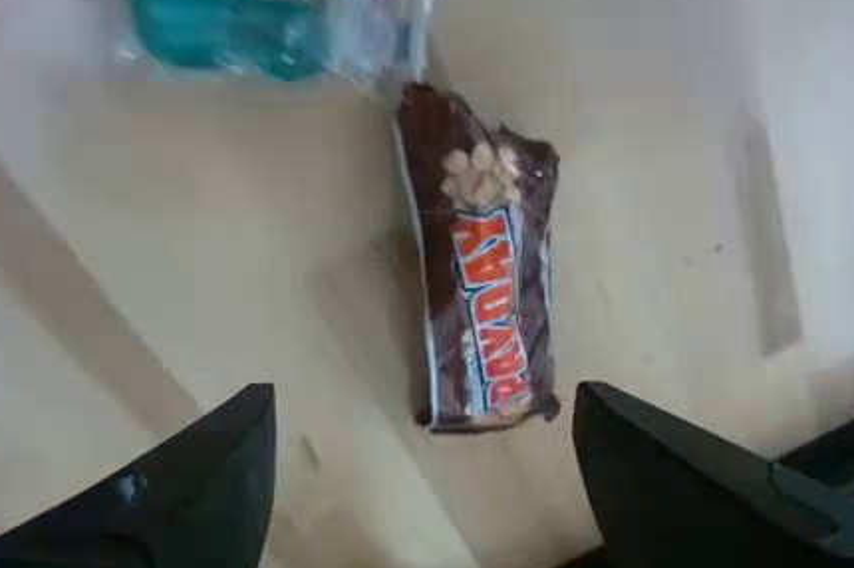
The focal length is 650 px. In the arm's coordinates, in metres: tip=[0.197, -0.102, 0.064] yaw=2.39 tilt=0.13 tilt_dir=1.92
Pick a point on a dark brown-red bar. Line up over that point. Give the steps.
Dark brown-red bar: pixel (483, 314)
Where the gripper would land: (387, 265)
Offset right in the image ~ 0.022 m
Offset up in the image ~ -0.006 m
Image right, in the arm's axes = (cos(yaw), sin(yaw)) = (cos(2.39), sin(2.39)) = (-0.731, 0.683)
Image up, in the arm's axes = (-sin(yaw), cos(yaw)) = (-0.683, -0.731)
Move = offset right * image right + offset up * image up = 0.022 * (-0.731, 0.683) + (-0.006) * (-0.683, -0.731) = (-0.012, 0.019) m
Goal = tip + move = (0.197, -0.102) + (-0.012, 0.019) = (0.185, -0.083) m
Distance to move = sqrt((-0.012)**2 + 0.019**2) = 0.022 m
Lined up to begin with (within 0.02 m)? 0.022 >= 0.02, so no
